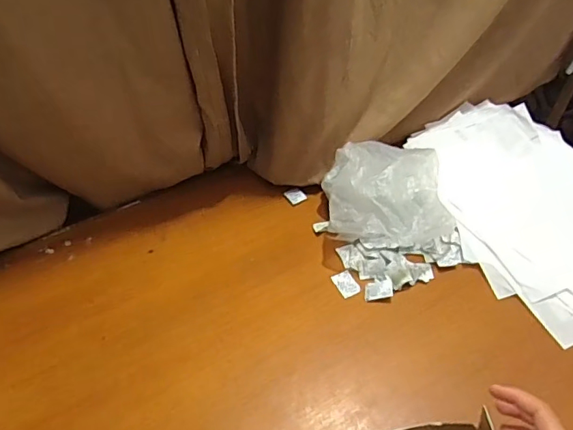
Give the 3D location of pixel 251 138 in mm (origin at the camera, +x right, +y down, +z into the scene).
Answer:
(-61, -132, 843)

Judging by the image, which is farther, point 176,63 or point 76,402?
point 176,63

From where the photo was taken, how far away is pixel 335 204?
71.2cm

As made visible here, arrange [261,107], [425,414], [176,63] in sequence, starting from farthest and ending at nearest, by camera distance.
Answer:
[261,107]
[176,63]
[425,414]

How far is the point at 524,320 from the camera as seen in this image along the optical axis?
66.7cm

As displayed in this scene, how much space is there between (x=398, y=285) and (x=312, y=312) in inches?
5.15

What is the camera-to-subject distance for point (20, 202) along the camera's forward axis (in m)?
0.730

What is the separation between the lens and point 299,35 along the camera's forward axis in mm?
655

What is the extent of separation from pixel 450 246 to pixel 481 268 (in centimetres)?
5.6

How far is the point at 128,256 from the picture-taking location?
0.753 metres

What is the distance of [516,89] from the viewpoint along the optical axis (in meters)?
1.003

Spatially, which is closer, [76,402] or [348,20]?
[76,402]

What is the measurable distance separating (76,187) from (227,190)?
0.243 m

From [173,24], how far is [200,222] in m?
0.311

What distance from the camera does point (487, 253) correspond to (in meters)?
0.730

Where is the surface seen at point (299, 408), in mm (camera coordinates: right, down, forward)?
(16, 234, 588)

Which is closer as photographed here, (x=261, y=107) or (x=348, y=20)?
(x=348, y=20)

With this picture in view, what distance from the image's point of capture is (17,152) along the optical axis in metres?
0.666

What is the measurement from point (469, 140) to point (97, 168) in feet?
2.094

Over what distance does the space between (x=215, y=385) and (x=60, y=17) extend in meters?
0.475

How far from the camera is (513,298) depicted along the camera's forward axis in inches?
27.02

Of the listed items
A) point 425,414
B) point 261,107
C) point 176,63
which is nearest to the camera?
point 425,414

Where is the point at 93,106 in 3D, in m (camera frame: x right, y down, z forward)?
(-0.256, -0.145, 0.647)
